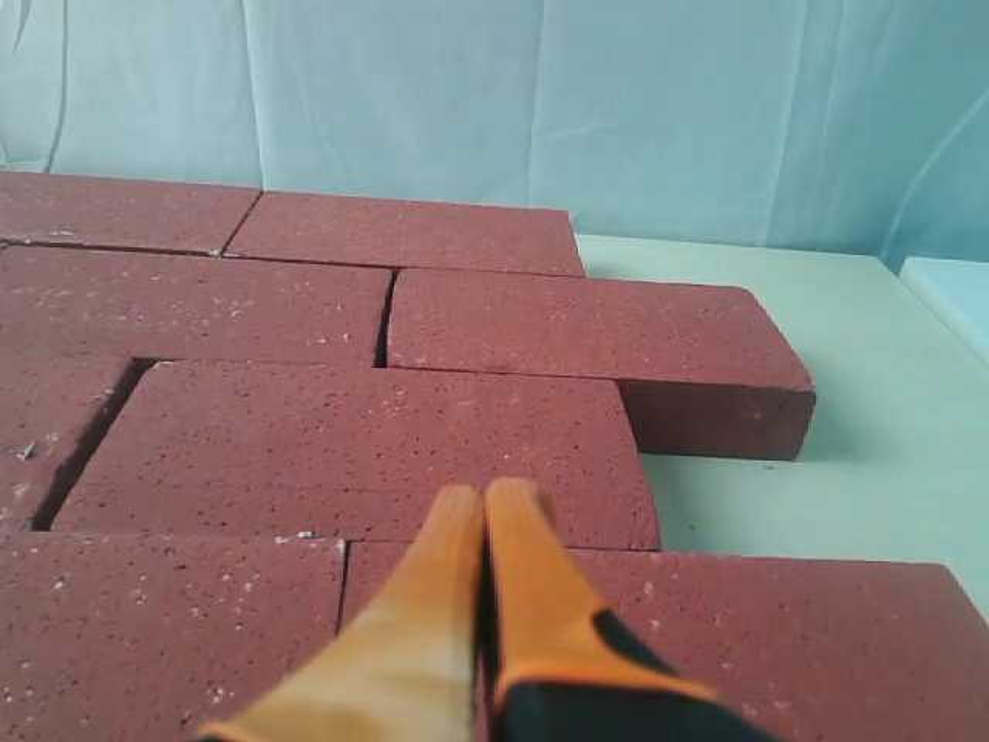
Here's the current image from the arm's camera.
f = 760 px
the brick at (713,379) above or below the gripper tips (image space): above
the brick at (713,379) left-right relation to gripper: right
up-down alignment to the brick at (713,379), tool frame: 0.089 metres down
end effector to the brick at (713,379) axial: 0.267 metres
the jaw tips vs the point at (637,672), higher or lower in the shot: higher
